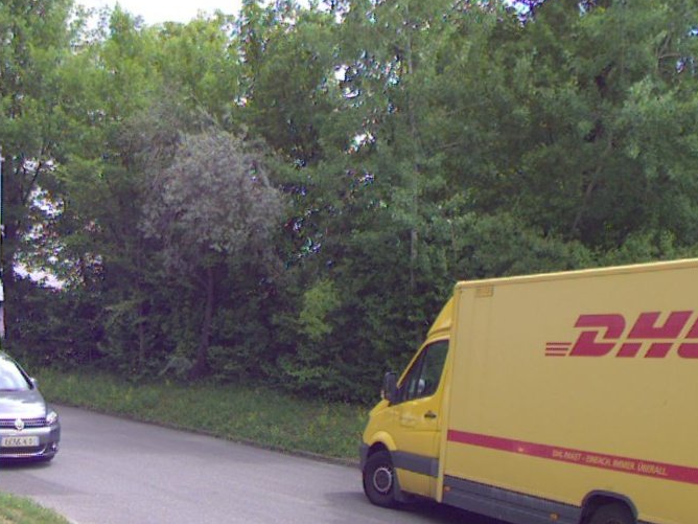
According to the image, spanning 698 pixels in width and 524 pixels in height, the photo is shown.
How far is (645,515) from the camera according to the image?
356 inches

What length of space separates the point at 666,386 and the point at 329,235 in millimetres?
11728

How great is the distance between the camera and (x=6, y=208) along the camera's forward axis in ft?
86.1

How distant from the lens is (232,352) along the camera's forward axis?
2217cm

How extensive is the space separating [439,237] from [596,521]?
9.69 meters

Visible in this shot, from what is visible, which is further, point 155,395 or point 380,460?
point 155,395

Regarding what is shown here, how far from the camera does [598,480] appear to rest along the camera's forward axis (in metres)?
9.59

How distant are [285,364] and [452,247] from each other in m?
3.42

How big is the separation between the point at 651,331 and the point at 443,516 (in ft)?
13.1

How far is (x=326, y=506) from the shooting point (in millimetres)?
12165

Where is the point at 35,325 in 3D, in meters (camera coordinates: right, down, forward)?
(-8.52, 1.54, 27.34)

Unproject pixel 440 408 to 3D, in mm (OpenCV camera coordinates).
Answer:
(1000, 1601, 12117)

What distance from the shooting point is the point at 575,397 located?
10.0 meters

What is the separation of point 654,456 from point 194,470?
683 centimetres

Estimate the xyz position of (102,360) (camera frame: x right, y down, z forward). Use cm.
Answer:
(-626, 235, 2598)

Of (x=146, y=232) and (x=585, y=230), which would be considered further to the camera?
(x=146, y=232)

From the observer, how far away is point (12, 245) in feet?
85.7

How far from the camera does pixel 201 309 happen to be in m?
22.7

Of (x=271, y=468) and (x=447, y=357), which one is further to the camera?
(x=271, y=468)

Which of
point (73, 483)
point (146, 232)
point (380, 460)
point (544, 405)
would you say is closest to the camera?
point (544, 405)

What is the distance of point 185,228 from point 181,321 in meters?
2.31

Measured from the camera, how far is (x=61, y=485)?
39.2 ft

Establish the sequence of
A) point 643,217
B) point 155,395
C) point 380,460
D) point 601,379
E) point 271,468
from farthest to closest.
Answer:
point 155,395 > point 643,217 > point 271,468 > point 380,460 > point 601,379
